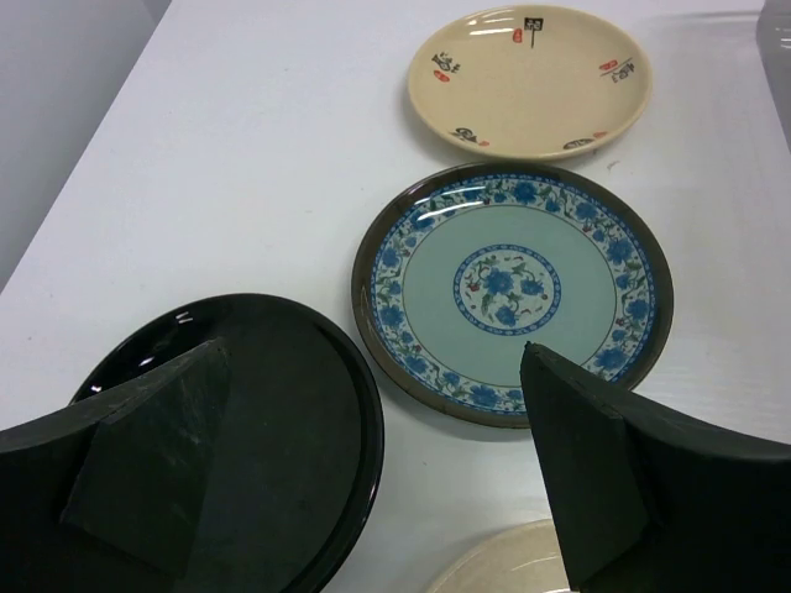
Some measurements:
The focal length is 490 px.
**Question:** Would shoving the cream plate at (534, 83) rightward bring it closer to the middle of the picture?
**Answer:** no

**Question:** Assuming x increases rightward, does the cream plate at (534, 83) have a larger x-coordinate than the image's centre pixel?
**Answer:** yes

